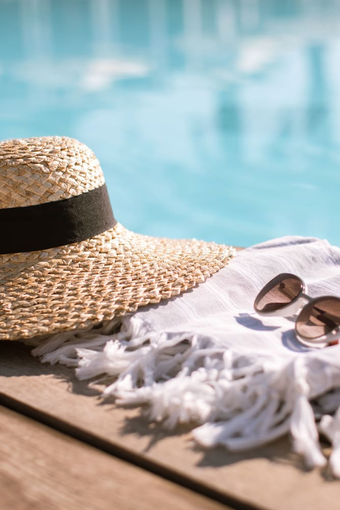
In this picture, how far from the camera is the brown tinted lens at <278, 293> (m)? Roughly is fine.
Maybe 0.86 m.
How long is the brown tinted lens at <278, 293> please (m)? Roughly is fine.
That's around 0.05 m.
